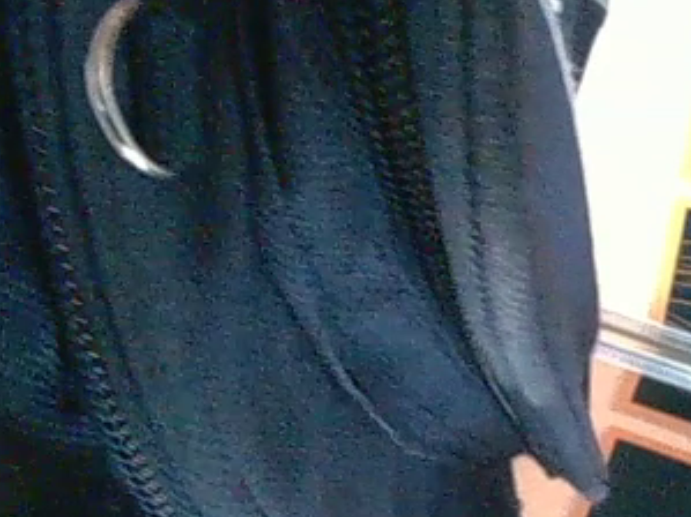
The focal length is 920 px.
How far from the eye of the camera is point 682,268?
0.815 meters

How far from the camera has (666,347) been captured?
91.8 centimetres

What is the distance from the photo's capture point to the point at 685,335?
907 mm

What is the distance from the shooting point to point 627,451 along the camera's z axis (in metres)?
0.892

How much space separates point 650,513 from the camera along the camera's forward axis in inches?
33.63

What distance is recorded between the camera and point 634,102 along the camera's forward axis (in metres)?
0.673

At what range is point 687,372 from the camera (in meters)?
0.907

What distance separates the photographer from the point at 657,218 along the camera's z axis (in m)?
0.773

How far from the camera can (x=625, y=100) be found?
67.6 cm
